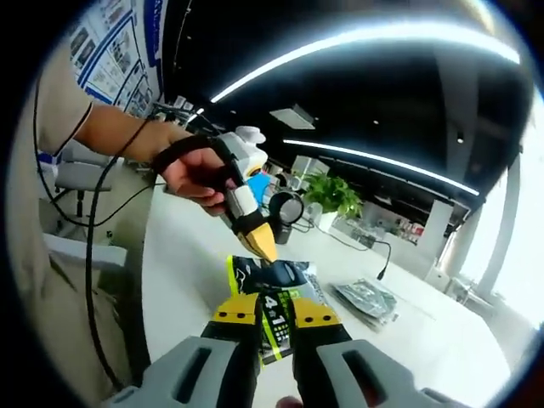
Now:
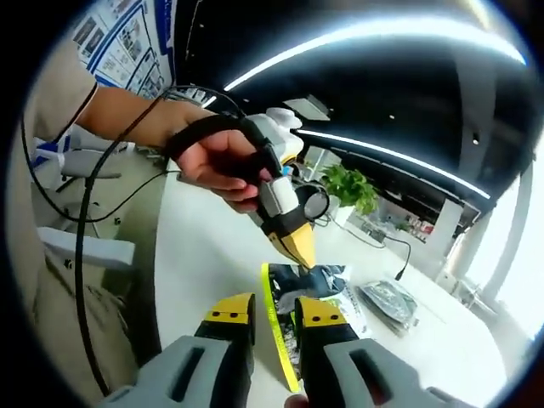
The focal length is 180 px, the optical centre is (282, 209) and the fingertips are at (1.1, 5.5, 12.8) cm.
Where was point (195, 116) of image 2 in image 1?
[177, 136]
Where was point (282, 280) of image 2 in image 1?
[246, 270]
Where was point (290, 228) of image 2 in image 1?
[251, 227]
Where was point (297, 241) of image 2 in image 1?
[258, 238]
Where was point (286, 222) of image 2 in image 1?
[249, 222]
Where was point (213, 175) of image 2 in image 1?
[191, 185]
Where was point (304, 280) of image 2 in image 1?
[266, 272]
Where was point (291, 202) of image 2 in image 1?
[251, 205]
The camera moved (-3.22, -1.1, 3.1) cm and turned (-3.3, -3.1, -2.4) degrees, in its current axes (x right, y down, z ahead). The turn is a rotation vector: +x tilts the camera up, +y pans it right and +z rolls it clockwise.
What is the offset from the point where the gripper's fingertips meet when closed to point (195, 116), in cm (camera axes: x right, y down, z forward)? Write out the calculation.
In image 1: (177, 136)
Lens distortion: too large to triangulate
Estimated depth ~ 16.7 cm
Right of the camera ~ -9.8 cm
Down from the camera ~ -10.6 cm
From the fingertips = (right, down, depth) - fingertips = (-9.8, -10.6, 16.7) - (1.1, 5.5, 12.8) = (-10.9, -16.1, 3.9) cm
If I closed now, would that point be between the fingertips? no
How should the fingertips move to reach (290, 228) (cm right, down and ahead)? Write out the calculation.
In image 1: (251, 227)
Lens distortion: small
Corrected for the turn = (251, 227) rotated by (3.3, 3.1, 2.4) degrees = (261, 215)
Parallax in x = 261 - 290 = -29 px
Pixels from centre = 261 - 282 = -21 px
Depth = (focal length * move right - pixels from centre * move ahead) / parallax = (180 * (-3.22) - (-21) * 3.1) / (-29) = (-579.6 - (-65.1)) / (-29) = -514.5 / (-29) = 17.7 cm
Right of the camera = (x - centre x) * depth / focal length = (290 - 282) * 17.7 / 180 = 0.8 cm
Down from the camera = (y - centre y) * depth / focal length = (228 - 209) * 17.7 / 180 = 1.9 cm
From the fingertips = (right, down, depth) - fingertips = (0.8, 1.9, 17.7) - (1.1, 5.5, 12.8) = (-0.3, -3.6, 4.9) cm
If I closed now, would that point be between the fingertips? no
